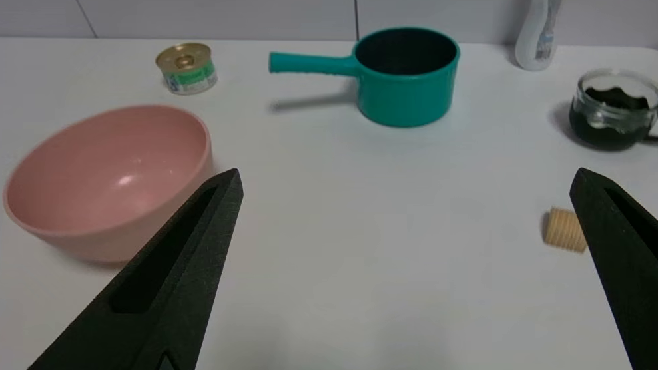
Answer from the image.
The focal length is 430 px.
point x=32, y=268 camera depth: 14.7 in
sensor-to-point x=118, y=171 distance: 16.2 in
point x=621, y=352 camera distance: 10.3 in
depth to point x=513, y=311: 11.5 in
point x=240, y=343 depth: 11.9 in
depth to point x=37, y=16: 27.9 in
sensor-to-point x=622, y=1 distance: 20.1 in
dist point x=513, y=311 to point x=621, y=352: 2.8 in
